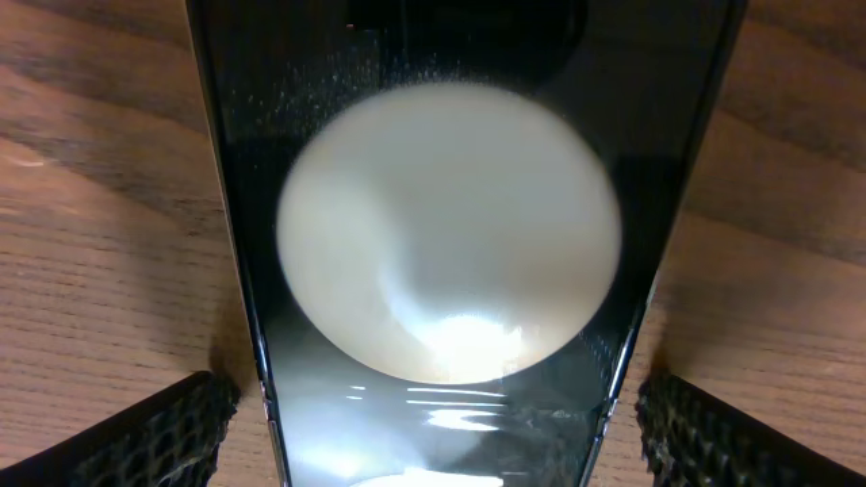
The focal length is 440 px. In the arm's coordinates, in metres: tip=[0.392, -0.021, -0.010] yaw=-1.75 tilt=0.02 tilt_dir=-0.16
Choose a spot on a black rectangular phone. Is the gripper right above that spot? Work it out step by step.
Black rectangular phone: pixel (617, 61)
Spot straight below the gripper: (431, 399)
Offset right in the image ≈ 0.025 m
Offset up in the image ≈ 0.068 m
Image right, in the arm's axes = (cos(yaw), sin(yaw)) = (cos(-1.75), sin(-1.75)) = (-0.178, -0.984)
Image up, in the arm's axes = (-sin(yaw), cos(yaw)) = (0.984, -0.178)
Move = offset right × image right + offset up × image up = 0.025 × (-0.178, -0.984) + 0.068 × (0.984, -0.178) = (0.062, -0.037) m
Goal = tip + move = (0.392, -0.021) + (0.062, -0.037) = (0.454, -0.058) m
Length of the move = √(0.062² + (-0.037)²) = 0.072 m
Lined up (within 0.02 m)? 0.072 ≥ 0.02, so no
